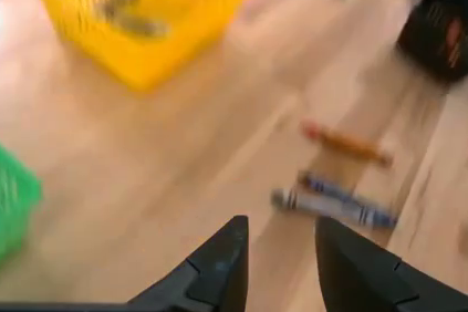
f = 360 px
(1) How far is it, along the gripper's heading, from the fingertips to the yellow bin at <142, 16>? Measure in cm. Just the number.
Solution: 25.9
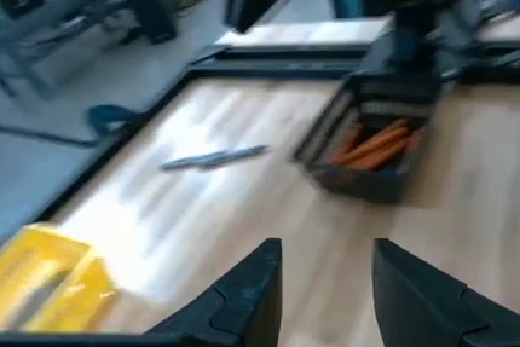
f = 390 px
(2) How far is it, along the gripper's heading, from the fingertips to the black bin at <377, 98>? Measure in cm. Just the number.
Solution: 36.2
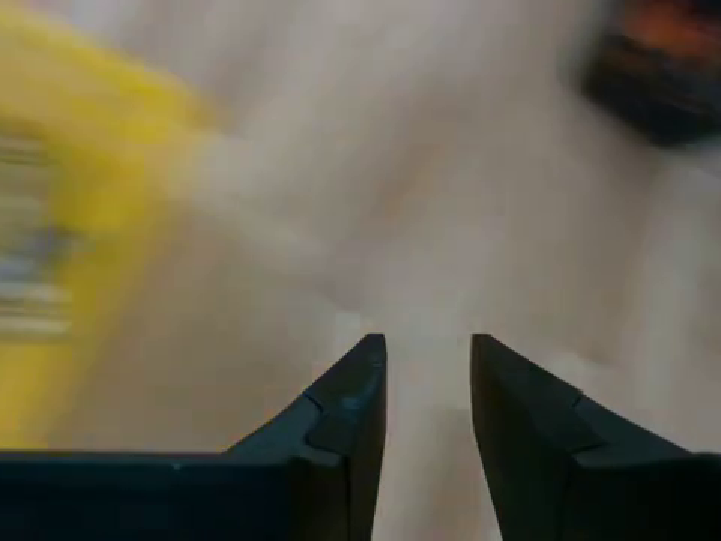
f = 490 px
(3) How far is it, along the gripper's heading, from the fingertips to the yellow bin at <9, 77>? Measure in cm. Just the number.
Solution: 7.8
